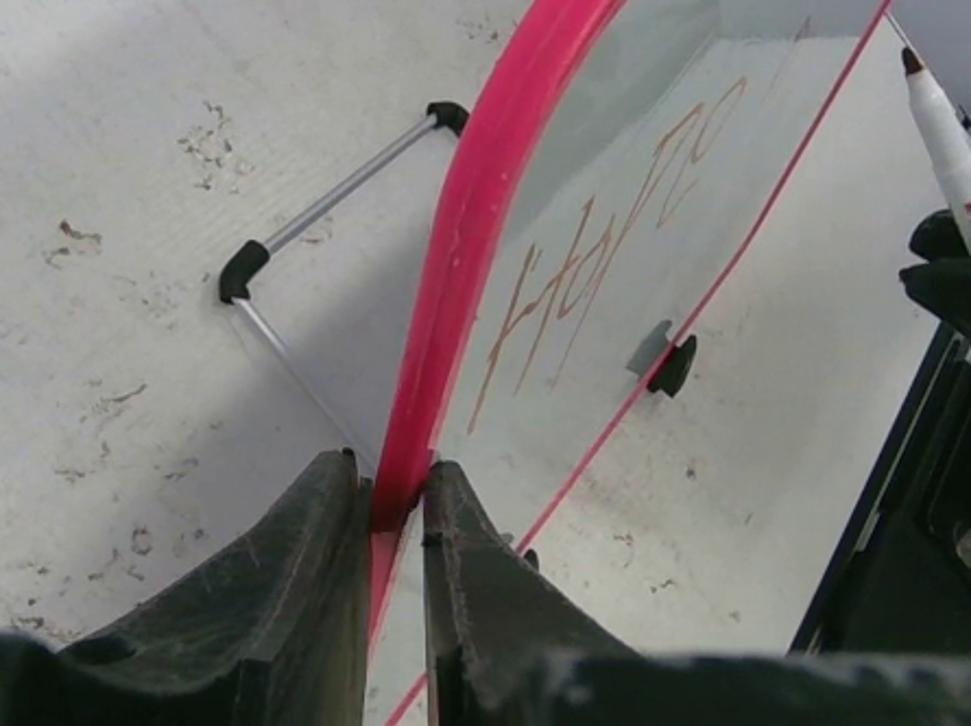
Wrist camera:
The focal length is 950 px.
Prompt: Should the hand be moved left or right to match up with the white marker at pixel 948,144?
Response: Right.

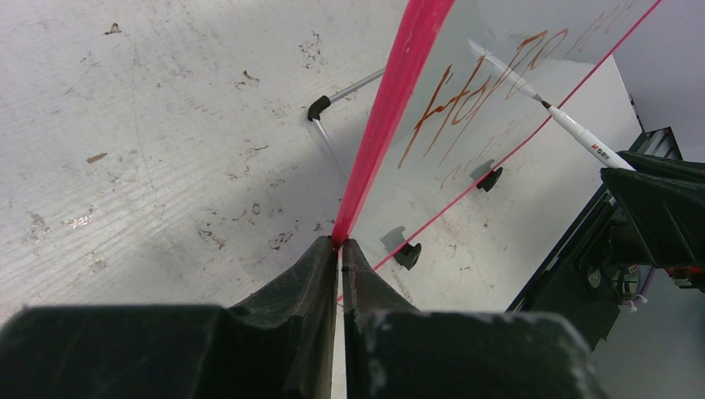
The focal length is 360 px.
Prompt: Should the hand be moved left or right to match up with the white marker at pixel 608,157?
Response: Right.

